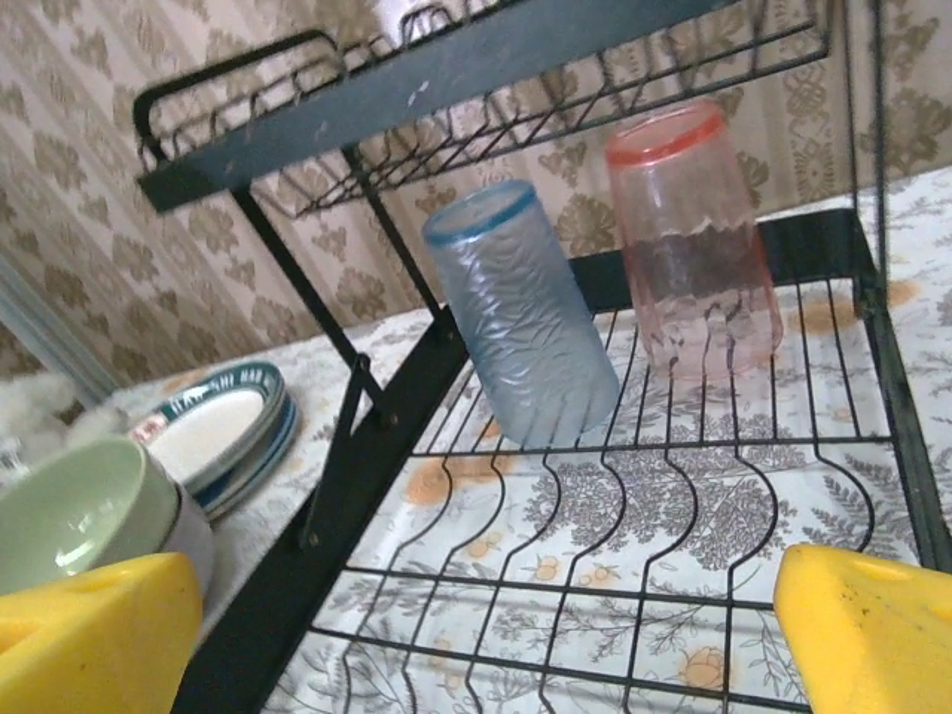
If the image were rotated a full 360 degrees, which side would the pale green bowl located at (94, 506) be on, right or left? Answer: Left
Imagine arms parked at each side of the frame. Which arm, right or left, would need to stretch more to reach the pale green bowl located at (94, 506)? Answer: Right
